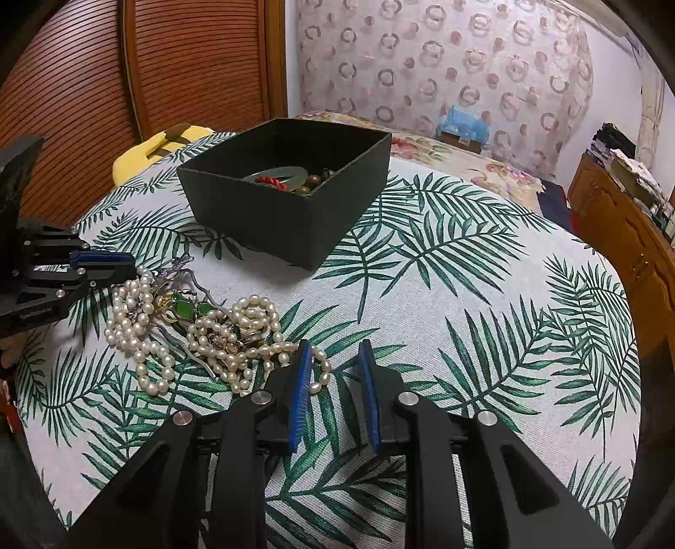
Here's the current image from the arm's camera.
Between the spot at (179, 321) and the spot at (468, 251), what's closest to the camera?

The spot at (179, 321) is nearer.

Give me the depth of the spot at (370, 253). No need to be exact.

Around 0.18 m.

The spot at (333, 93) further away than the spot at (474, 150)?

yes

how much further back is the spot at (341, 335) compared to the spot at (223, 409)
No need to be exact.

Looks like 0.03 m.

how far away is the spot at (474, 150) from the spot at (370, 253)
No need to be exact.

Somewhere around 1.81 m.

Measure how far the spot at (333, 93) and the spot at (341, 335) are from each other. No need to be exact.

The distance is about 2.27 m.

